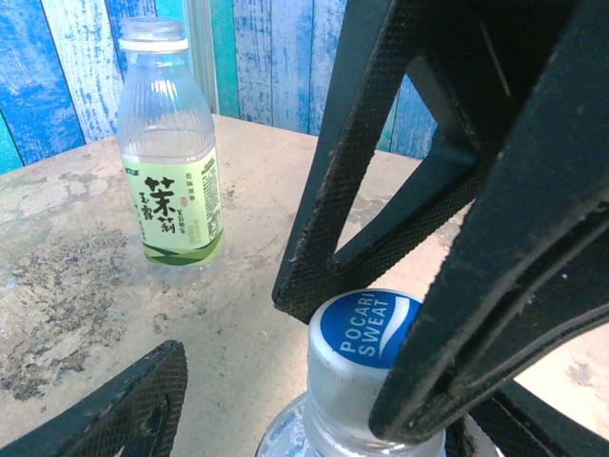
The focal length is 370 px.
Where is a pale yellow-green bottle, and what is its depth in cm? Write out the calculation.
Pixel: (171, 143)
Edge pixels: (155, 18), (177, 264)
Apparent size = √((177 − 155)² + (264 − 18)²) = 247 px
Real size ≈ 17.1 cm
Depth = focal length × real size ÷ apparent size = 370 × 17.1 ÷ 247 = 25.6 cm
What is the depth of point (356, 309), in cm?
8.0
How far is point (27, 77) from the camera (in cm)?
48.2
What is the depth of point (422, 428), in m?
0.061
